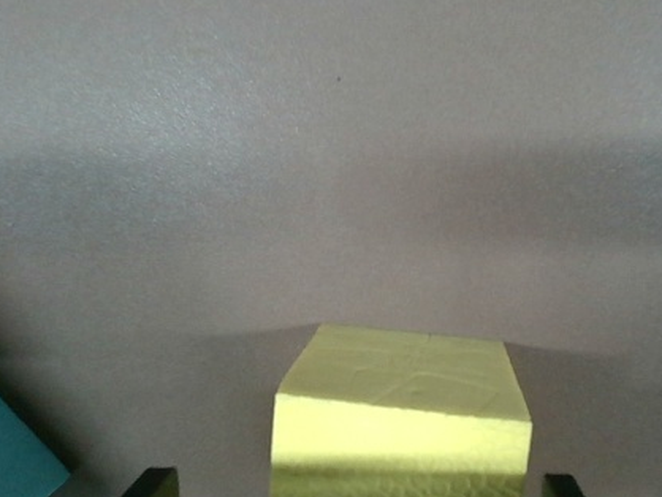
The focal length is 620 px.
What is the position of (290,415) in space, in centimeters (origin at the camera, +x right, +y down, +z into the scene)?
(-0.9, 3.9, 14.2)

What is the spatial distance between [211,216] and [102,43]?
0.06m

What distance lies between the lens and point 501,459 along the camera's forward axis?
135 mm

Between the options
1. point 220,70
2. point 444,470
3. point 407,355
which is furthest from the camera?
point 220,70

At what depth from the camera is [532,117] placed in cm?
18.4

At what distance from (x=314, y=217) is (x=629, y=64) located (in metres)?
0.11

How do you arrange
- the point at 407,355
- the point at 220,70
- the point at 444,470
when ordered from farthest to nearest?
the point at 220,70
the point at 407,355
the point at 444,470

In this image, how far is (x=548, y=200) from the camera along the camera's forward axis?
0.19 metres

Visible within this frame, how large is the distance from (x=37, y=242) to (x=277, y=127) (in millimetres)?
91

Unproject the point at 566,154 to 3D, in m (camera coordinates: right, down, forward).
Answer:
(0.073, -0.029, 0.184)

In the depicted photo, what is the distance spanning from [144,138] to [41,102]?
0.115 feet

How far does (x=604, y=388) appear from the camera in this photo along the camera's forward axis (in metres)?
0.19

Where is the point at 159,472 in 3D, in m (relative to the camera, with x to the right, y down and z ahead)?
(-0.040, 0.053, 0.148)

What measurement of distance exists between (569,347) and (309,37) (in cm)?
12.8

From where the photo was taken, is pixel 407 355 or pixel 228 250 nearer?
pixel 407 355

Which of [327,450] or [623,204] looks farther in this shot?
[623,204]

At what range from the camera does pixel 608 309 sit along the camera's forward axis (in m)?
0.19

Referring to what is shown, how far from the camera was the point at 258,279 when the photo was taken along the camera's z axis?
20.5cm

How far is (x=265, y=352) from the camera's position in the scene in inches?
8.23

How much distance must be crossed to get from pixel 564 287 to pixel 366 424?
0.09m

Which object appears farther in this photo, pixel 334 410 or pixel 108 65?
pixel 108 65

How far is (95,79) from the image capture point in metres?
0.20

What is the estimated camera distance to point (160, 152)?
0.20 meters
